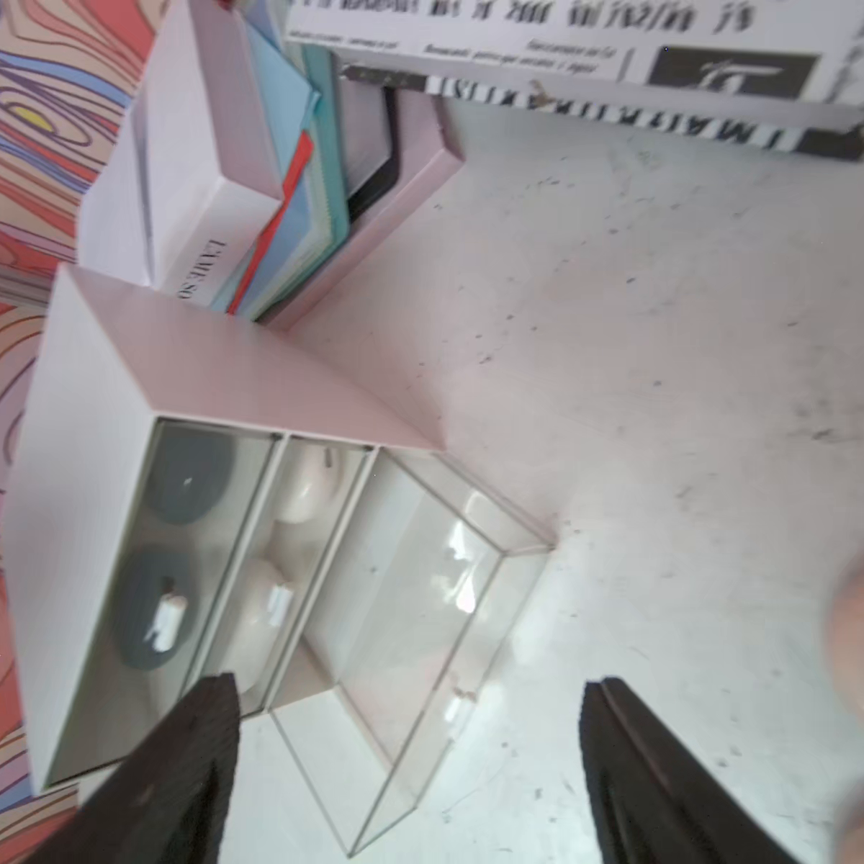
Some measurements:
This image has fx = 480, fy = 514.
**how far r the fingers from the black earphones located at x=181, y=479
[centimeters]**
12.2 cm

